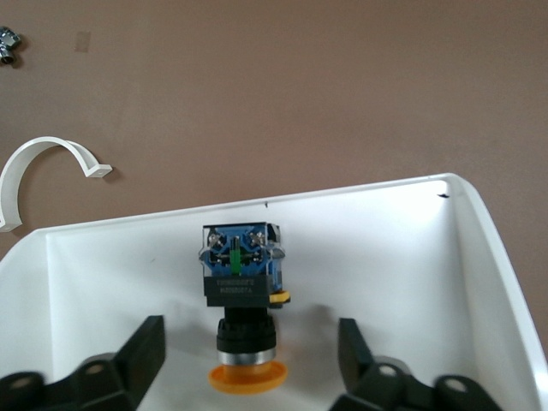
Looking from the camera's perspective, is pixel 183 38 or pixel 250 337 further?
pixel 183 38

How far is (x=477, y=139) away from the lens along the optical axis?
0.35 m

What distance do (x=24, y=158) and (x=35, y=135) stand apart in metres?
0.04

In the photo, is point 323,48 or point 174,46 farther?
point 174,46

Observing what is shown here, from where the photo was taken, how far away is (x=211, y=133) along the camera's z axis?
42.4 cm

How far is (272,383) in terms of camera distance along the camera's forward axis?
15.1 centimetres

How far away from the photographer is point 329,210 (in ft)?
0.56

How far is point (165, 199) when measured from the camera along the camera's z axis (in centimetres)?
43.6

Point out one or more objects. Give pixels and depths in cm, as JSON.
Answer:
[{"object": "drawer", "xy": [410, 282], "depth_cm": 16.5}]

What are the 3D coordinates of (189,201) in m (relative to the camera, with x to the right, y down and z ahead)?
(-0.112, -0.007, 0.428)

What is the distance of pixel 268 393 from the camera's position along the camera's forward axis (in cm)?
18.1

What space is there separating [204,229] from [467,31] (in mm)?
368

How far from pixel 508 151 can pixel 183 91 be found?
1.274 feet

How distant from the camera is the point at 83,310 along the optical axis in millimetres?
206

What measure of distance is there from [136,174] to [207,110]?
130mm

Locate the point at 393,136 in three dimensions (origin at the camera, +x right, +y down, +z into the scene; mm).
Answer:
(132, -79, 372)

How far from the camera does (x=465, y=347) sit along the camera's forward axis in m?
0.16
